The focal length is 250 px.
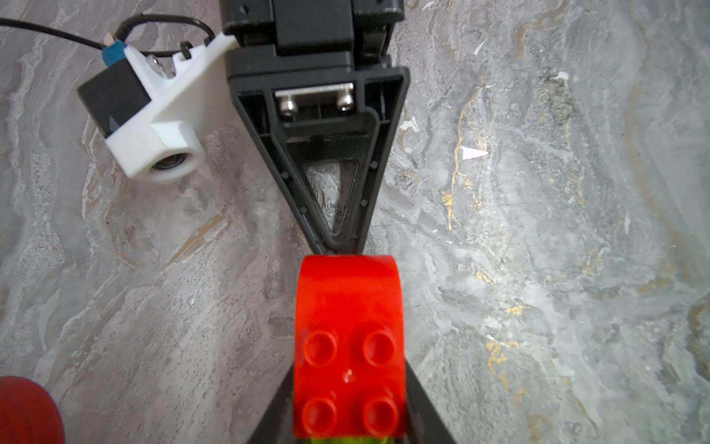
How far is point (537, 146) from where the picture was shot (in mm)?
179

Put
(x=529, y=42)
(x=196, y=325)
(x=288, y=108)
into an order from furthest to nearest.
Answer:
(x=529, y=42) → (x=196, y=325) → (x=288, y=108)

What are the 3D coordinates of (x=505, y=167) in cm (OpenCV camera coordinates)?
(11.2, -4.0, 17.7)

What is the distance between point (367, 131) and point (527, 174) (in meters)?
0.134

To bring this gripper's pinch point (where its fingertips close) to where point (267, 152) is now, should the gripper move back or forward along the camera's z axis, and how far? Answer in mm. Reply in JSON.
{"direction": "forward", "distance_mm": 23}

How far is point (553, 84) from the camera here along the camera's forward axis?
0.188 m

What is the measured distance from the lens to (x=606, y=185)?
17.2 centimetres

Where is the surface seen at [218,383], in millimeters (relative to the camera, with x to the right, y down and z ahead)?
(-82, 93, 159)

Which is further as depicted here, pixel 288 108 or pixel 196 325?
pixel 196 325

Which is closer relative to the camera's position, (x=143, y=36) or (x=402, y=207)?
(x=402, y=207)

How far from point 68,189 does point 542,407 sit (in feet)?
1.154

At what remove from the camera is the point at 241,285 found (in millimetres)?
169

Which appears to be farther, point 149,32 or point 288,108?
point 149,32

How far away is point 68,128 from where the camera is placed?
19.4 centimetres

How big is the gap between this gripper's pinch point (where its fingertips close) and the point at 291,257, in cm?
9.0

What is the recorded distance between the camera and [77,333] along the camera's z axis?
0.167 meters

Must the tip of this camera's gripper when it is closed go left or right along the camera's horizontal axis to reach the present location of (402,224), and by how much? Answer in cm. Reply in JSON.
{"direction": "right", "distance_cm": 3.7}

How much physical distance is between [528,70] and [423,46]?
82 millimetres

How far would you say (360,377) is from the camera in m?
0.070

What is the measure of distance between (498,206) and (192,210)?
21.6 centimetres

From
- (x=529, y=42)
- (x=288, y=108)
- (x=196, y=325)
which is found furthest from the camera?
(x=529, y=42)

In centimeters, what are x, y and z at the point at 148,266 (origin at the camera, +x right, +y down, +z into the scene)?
(-13.9, 2.6, 17.3)

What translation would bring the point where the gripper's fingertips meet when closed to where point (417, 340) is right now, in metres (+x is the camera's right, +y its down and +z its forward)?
(0.044, 0.018, 0.064)

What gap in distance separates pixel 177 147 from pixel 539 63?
252mm

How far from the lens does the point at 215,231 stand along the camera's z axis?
0.577 ft

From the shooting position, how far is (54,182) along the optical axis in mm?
186

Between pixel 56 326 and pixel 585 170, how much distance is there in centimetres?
37.9
